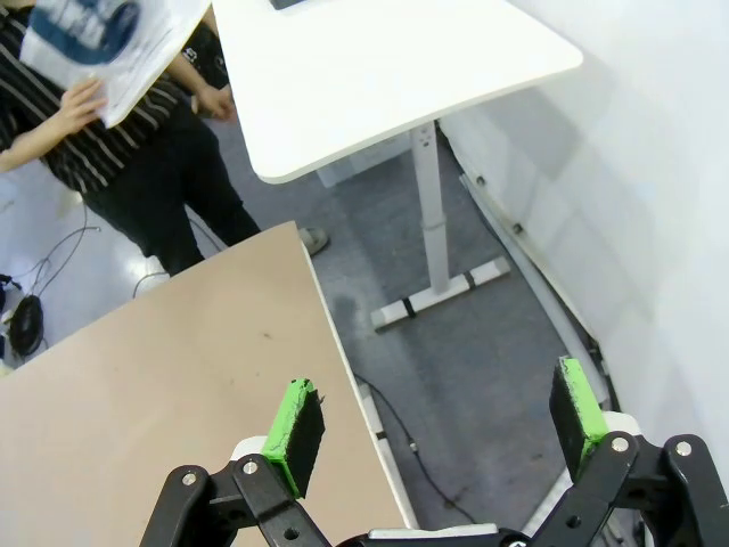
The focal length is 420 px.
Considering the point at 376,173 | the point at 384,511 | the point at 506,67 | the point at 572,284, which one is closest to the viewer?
the point at 384,511

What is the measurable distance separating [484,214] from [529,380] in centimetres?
56.5

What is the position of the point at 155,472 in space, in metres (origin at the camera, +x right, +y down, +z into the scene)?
(-0.236, 0.217, 0.411)

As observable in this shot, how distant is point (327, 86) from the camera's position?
574 millimetres

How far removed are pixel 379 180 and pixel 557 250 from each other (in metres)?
0.768

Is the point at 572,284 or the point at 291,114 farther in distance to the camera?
the point at 572,284

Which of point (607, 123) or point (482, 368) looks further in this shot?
point (482, 368)

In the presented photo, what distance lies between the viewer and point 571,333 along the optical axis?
1.086 metres

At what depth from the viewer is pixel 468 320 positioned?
1.216 meters

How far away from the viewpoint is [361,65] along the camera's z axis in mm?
587

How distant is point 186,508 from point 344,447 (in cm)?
34.2

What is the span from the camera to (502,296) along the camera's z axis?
1229 mm

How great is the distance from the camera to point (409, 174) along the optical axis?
1.534m

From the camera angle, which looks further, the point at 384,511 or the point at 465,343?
the point at 465,343

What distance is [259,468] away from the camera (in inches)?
3.49

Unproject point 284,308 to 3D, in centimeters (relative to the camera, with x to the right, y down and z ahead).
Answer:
(-8.9, 2.6, 49.1)

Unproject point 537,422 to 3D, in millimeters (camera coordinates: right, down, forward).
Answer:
(495, 377, 1040)

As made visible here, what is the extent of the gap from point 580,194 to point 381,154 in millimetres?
912

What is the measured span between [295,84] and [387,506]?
587 millimetres

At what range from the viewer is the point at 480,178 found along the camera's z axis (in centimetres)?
130.8

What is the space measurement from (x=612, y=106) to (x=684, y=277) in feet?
1.003

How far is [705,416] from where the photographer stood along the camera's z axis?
57.5 cm

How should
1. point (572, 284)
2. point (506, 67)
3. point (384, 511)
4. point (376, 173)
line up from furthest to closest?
point (376, 173), point (572, 284), point (506, 67), point (384, 511)
